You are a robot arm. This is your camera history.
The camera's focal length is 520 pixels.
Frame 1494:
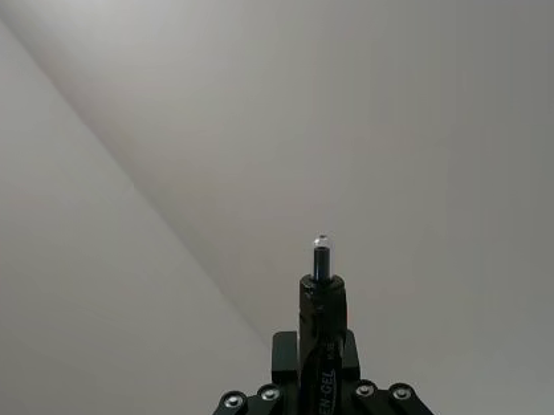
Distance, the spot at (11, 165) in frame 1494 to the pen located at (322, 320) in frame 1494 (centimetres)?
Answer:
77.9 centimetres
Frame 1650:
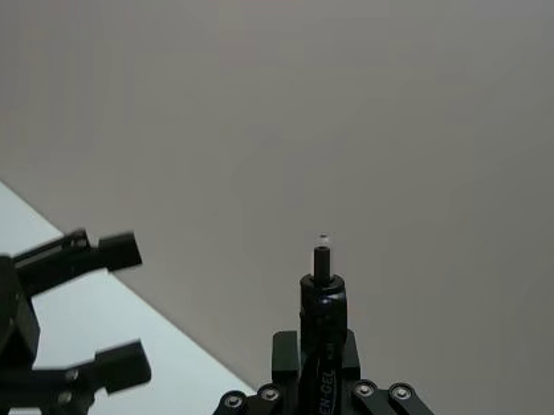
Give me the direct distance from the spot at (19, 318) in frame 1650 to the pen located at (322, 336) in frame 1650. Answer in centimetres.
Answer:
16.6 centimetres
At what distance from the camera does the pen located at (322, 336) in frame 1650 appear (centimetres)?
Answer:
12.9 centimetres
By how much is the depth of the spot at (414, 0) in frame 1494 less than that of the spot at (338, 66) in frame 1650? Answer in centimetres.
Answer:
13.8 centimetres
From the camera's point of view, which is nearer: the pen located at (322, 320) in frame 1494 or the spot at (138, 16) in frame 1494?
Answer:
The pen located at (322, 320) in frame 1494
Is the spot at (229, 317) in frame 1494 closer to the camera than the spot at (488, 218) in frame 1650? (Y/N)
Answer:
N
